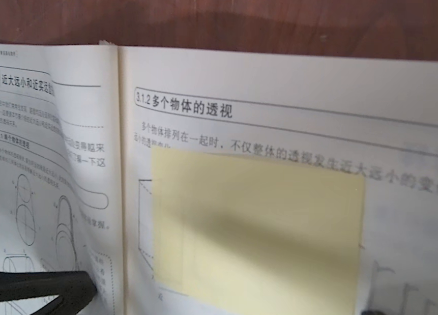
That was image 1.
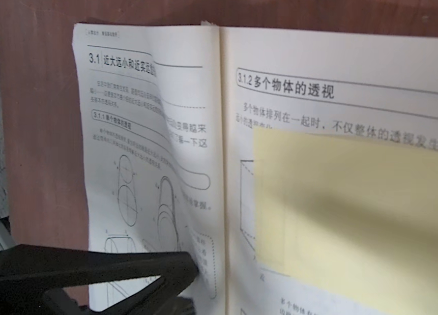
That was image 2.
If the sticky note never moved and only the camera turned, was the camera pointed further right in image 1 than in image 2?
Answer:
Yes.
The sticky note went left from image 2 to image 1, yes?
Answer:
Yes.
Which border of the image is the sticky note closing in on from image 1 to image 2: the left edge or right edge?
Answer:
Right edge.
